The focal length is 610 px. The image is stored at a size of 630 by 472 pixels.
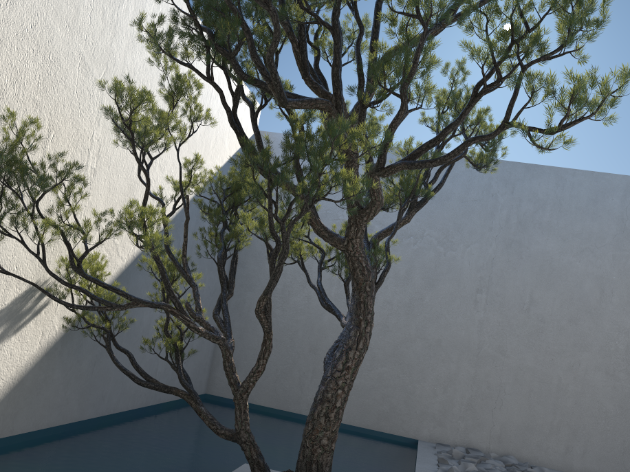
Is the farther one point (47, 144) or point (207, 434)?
point (207, 434)

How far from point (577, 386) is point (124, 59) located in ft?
15.0

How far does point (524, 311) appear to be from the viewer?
5.61m

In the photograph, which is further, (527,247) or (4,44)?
(527,247)

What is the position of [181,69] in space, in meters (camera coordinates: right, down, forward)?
(-0.98, -1.22, 4.56)

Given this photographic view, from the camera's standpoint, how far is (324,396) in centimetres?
283

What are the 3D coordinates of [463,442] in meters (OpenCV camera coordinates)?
(1.37, 1.90, 5.50)

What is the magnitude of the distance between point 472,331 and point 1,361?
405 centimetres

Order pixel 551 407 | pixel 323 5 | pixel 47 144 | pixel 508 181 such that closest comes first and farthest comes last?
1. pixel 47 144
2. pixel 323 5
3. pixel 551 407
4. pixel 508 181

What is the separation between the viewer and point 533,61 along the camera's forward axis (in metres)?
2.11

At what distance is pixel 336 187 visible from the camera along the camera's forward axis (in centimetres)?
234

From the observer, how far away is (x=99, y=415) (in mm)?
4049

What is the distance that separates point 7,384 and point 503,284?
4.26 m

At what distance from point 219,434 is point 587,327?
12.5ft

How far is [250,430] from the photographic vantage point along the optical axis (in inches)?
116

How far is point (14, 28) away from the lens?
287 centimetres

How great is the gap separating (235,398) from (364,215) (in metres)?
1.11

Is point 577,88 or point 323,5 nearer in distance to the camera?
point 577,88

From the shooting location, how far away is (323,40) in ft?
10.3

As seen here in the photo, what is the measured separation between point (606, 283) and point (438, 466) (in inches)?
94.1

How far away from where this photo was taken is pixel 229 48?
2.50 meters

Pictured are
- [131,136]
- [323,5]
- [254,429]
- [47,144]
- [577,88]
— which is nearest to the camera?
[577,88]

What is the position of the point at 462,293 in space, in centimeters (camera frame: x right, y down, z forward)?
(140, 54, 574)
